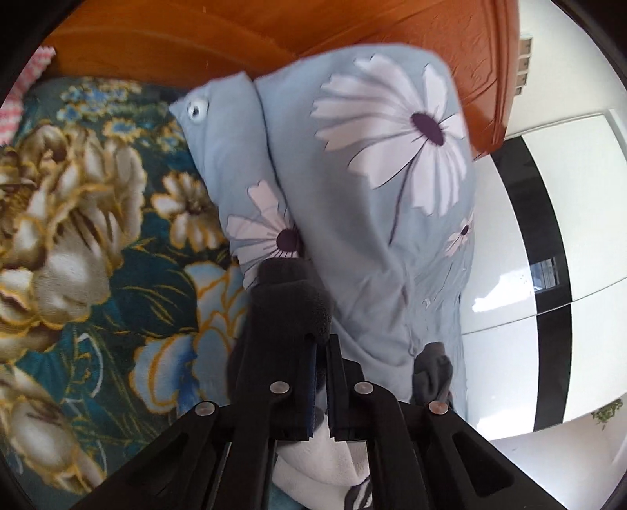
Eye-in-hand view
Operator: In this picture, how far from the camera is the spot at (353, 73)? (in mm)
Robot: 155 millimeters
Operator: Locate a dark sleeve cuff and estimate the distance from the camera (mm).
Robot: (290, 309), 120 millimeters
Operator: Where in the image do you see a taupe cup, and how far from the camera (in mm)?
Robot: not in this picture
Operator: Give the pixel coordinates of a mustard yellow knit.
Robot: no mustard yellow knit visible
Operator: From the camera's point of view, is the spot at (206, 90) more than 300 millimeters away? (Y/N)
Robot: N
